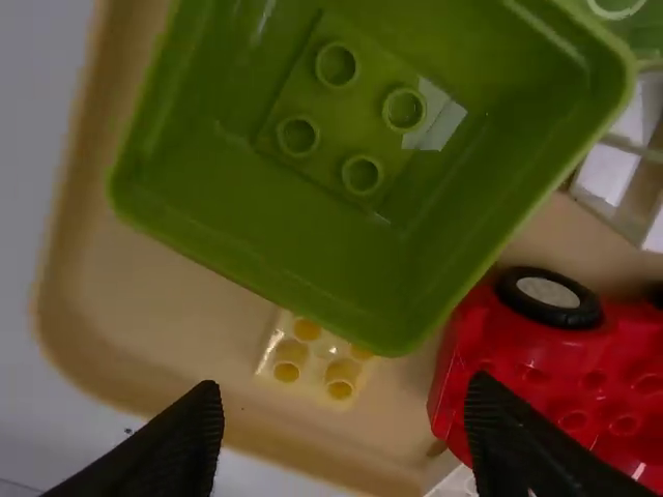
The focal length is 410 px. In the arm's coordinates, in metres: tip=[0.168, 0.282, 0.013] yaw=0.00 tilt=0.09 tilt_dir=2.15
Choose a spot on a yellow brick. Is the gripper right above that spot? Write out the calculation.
Yellow brick: at (313, 362)
Where the gripper would land: (348, 302)
Offset right in the image ≈ -0.012 m
Offset up in the image ≈ -0.018 m
Image right, in the arm's axes = (cos(yaw), sin(yaw)) = (cos(0.00), sin(0.00)) = (1.000, 0.000)
Image up, in the arm's axes = (-sin(yaw), cos(yaw)) = (0.000, 1.000)
Move = offset right × image right + offset up × image up = -0.012 × (1.000, 0.000) + (-0.018) × (0.000, 1.000) = (-0.012, -0.018) m
Goal = tip + move = (0.168, 0.282) + (-0.012, -0.018) = (0.156, 0.264) m
Distance to move = √((-0.012)² + (-0.018)²) = 0.022 m
Lined up (within 0.02 m)? 0.022 ≥ 0.02, so no
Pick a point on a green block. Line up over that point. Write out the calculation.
Green block: at (342, 155)
Where the gripper would land: (348, 302)
Offset right in the image ≈ -0.001 m
Offset up in the image ≈ 0.053 m
Image right, in the arm's axes = (cos(yaw), sin(yaw)) = (cos(0.00), sin(0.00)) = (1.000, 0.000)
Image up, in the arm's axes = (-sin(yaw), cos(yaw)) = (0.000, 1.000)
Move = offset right × image right + offset up × image up = -0.001 × (1.000, 0.000) + 0.053 × (0.000, 1.000) = (-0.001, 0.053) m
Goal = tip + move = (0.168, 0.282) + (-0.001, 0.053) = (0.167, 0.335) m
Distance to move = √((-0.001)² + 0.053²) = 0.053 m
Lined up already (within 0.02 m)? 0.053 ≥ 0.02, so no
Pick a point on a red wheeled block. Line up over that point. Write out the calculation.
Red wheeled block: at (549, 362)
Where the gripper would land: (348, 302)
Offset right in the image ≈ 0.058 m
Offset up in the image ≈ -0.004 m
Image right, in the arm's axes = (cos(yaw), sin(yaw)) = (cos(0.00), sin(0.00)) = (1.000, 0.000)
Image up, in the arm's axes = (-sin(yaw), cos(yaw)) = (0.000, 1.000)
Move = offset right × image right + offset up × image up = 0.058 × (1.000, 0.000) + (-0.004) × (0.000, 1.000) = (0.058, -0.004) m
Goal = tip + move = (0.168, 0.282) + (0.058, -0.004) = (0.226, 0.278) m
Distance to move = √(0.058² + (-0.004)²) = 0.058 m
Lined up already (within 0.02 m)? 0.058 ≥ 0.02, so no
